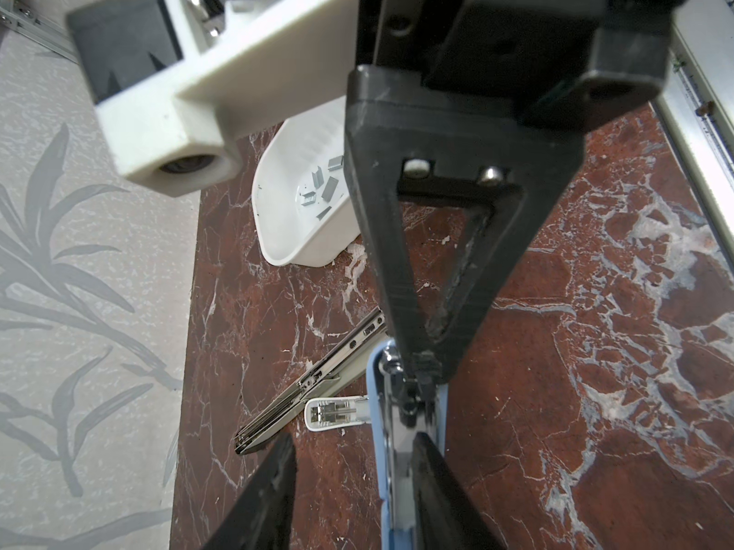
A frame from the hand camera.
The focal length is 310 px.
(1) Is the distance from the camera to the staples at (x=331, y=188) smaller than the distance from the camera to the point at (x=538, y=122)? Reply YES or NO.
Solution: NO.
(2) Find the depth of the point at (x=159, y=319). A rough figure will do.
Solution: Approx. 607mm.
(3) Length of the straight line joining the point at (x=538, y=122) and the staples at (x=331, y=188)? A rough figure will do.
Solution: Approx. 318mm.
